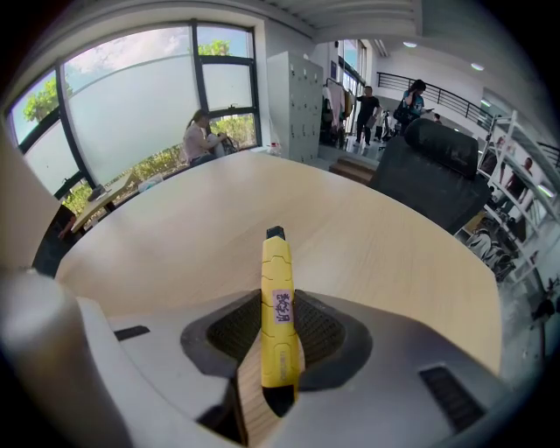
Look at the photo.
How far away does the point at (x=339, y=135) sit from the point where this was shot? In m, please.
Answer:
The point at (x=339, y=135) sits about 2.209 m away.
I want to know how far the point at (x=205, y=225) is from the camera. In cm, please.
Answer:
Roughly 20.4 cm.
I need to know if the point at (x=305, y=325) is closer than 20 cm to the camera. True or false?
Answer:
true
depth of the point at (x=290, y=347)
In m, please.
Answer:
It's roughly 0.081 m from the lens.
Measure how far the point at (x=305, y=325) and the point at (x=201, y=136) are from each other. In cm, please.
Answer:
Straight line: 172.9 cm.
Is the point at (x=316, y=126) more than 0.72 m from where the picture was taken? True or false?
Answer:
true
